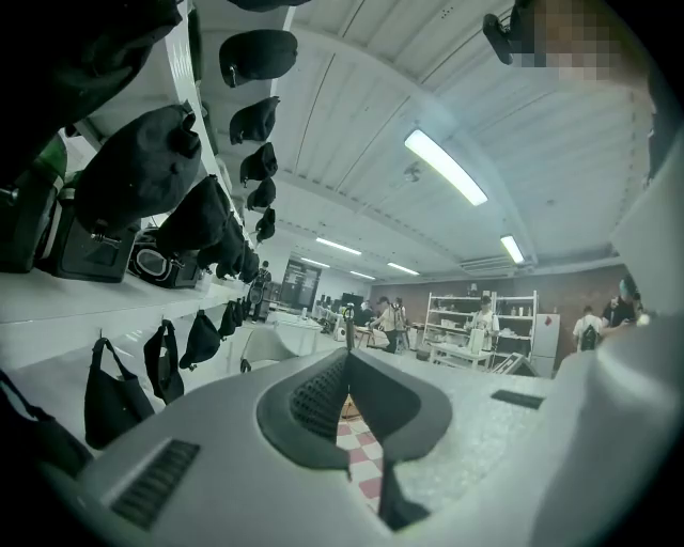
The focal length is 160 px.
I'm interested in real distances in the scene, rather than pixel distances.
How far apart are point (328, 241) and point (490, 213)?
3.31 m

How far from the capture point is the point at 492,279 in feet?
10.71

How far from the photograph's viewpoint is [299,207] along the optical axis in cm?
321.1

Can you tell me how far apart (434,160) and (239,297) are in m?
2.11

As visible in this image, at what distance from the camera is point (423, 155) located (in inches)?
46.05

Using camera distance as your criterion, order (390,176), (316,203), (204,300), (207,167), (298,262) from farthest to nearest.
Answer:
(298,262)
(316,203)
(390,176)
(204,300)
(207,167)

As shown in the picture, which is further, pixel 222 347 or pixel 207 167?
pixel 222 347

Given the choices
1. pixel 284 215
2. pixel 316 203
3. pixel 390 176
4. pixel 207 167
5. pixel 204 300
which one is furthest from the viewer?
pixel 284 215

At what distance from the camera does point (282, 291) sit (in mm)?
4426

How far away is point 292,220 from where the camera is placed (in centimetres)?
387.0

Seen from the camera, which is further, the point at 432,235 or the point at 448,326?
the point at 448,326

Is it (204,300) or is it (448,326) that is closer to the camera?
(204,300)

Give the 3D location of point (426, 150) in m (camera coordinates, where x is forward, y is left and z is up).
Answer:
(1.111, -0.716, 1.043)

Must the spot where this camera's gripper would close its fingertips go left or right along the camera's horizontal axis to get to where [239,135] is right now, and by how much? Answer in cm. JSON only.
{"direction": "left", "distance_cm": 32.6}

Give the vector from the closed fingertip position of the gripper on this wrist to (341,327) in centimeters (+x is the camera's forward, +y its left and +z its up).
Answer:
(431.5, 8.7, -158.2)

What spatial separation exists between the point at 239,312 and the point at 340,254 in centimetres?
369.0

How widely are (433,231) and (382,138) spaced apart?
2179 millimetres

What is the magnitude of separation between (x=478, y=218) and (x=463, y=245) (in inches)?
43.47

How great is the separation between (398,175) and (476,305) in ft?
12.05

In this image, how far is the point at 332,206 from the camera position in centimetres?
294.6

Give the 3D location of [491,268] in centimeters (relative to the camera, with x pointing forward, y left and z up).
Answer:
(318.4, -365.2, 3.7)

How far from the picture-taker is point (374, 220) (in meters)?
2.84

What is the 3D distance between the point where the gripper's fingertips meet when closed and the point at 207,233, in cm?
42.9

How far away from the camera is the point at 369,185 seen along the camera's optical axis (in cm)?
222.8

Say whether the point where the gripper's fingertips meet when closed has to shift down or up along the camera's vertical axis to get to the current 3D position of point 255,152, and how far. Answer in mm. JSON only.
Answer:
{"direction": "up", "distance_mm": 577}

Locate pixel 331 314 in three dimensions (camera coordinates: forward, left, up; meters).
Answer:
(4.642, 0.366, -1.317)

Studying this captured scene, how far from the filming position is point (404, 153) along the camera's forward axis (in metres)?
1.54
